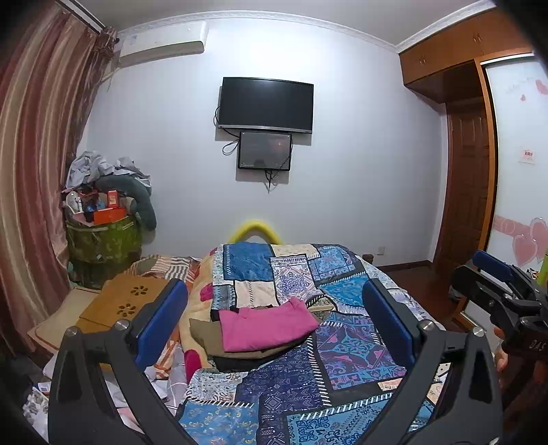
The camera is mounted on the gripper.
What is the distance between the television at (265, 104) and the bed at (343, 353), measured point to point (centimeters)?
Around 161.2 centimeters
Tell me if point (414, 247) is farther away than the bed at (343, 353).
Yes
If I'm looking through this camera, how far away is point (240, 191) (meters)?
Around 1.658 meters
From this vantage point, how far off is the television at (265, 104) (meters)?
Around 1.450 meters
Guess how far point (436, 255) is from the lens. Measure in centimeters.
Around 198.9 centimeters
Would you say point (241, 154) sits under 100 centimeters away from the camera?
No
